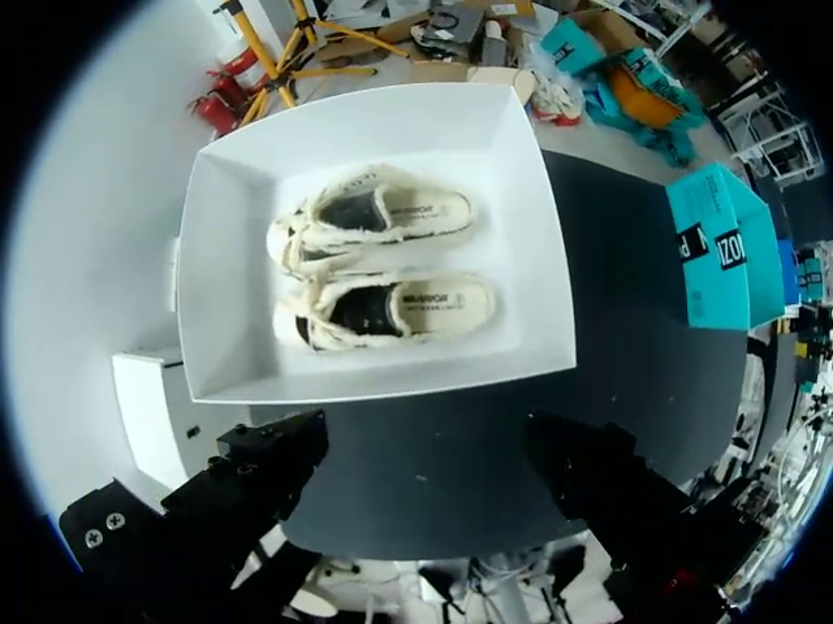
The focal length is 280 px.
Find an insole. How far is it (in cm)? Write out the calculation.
Pixel: (444, 304)
Edges: (443, 279), (447, 333)
Size in pixels = sqrt((447 - 443)**2 + (333 - 279)**2) = 54 px
True size ~ 6.2 cm
Depth = focal length * true size / size in pixels = 280 * 6.2 / 54 = 32.1 cm
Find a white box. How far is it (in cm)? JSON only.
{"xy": [464, 137], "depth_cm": 30.2}
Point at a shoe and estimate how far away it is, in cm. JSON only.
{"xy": [383, 207], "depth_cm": 25.2}
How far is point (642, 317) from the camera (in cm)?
34.7
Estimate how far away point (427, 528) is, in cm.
34.8
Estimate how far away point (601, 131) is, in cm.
108.3
